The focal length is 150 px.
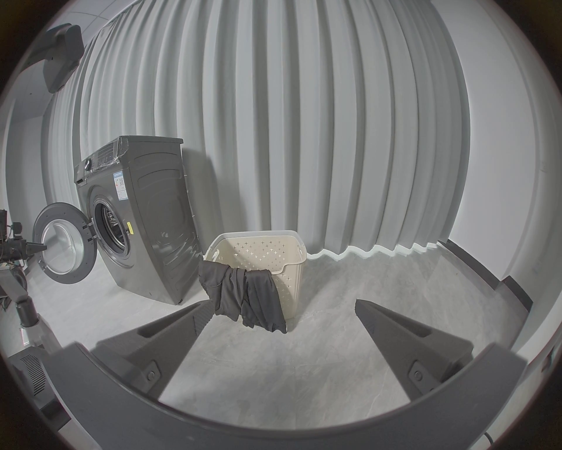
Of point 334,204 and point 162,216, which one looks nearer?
point 162,216

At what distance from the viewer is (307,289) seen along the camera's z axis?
832 millimetres

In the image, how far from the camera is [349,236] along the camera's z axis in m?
1.08

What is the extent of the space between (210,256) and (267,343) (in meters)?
0.44

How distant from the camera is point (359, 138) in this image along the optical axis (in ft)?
2.53

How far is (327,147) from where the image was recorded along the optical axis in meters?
0.81

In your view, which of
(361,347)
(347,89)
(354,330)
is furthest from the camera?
(347,89)

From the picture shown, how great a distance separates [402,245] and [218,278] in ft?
4.55

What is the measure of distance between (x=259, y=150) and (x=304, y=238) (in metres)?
0.66

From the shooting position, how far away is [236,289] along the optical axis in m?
0.48

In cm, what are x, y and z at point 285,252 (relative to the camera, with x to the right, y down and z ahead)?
(2.1, 14.0, 75.4)

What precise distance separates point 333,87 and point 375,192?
0.72m

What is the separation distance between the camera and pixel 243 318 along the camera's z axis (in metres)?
0.53

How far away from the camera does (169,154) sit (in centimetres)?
62.0

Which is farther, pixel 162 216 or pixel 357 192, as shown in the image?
pixel 357 192

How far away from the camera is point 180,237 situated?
0.75 meters

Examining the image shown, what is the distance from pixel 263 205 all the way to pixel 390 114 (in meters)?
1.00

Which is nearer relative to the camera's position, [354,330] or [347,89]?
[354,330]

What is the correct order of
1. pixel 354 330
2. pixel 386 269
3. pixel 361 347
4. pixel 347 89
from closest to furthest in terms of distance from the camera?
pixel 361 347
pixel 354 330
pixel 347 89
pixel 386 269

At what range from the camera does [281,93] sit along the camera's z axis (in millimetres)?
676

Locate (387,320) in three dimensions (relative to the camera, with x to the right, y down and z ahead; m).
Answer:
(0.058, 0.053, 0.064)

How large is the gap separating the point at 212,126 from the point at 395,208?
1.33 m

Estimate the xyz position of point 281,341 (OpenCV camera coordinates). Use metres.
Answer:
(0.002, 0.500, 0.547)
